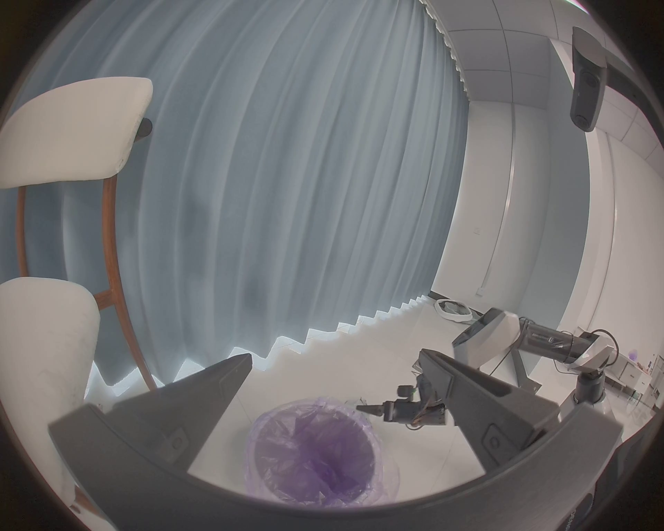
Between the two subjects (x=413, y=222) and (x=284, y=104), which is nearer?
(x=284, y=104)

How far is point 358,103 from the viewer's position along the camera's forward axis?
0.540 metres

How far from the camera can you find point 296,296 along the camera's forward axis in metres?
0.734

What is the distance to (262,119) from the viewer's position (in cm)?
39.2

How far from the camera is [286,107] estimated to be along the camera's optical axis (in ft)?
1.419

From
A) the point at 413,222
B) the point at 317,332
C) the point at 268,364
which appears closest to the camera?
the point at 268,364

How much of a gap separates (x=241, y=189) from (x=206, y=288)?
28.8 centimetres

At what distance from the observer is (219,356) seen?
50.6 centimetres

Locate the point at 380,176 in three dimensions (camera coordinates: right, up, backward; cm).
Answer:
(22.3, 41.1, -75.7)

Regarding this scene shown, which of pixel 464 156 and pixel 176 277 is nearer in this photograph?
pixel 176 277

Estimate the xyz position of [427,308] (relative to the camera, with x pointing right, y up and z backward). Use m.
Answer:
(0.979, -0.436, -1.673)

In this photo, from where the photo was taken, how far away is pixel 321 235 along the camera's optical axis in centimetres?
67.0

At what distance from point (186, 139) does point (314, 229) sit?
49.7 centimetres

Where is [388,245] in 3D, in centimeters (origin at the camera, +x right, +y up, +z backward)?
(32.7, 11.4, -100.9)

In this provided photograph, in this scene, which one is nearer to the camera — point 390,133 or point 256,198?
point 256,198

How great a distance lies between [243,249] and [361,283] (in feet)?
2.108

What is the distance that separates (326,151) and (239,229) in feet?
1.376

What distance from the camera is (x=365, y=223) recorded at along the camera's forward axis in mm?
794

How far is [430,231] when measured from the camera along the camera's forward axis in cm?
136.5

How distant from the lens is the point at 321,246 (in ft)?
2.228

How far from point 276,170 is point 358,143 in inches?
13.54

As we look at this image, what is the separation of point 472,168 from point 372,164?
5.765 feet

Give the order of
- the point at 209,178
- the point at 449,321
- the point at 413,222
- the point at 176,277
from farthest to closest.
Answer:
the point at 449,321 > the point at 413,222 > the point at 176,277 > the point at 209,178
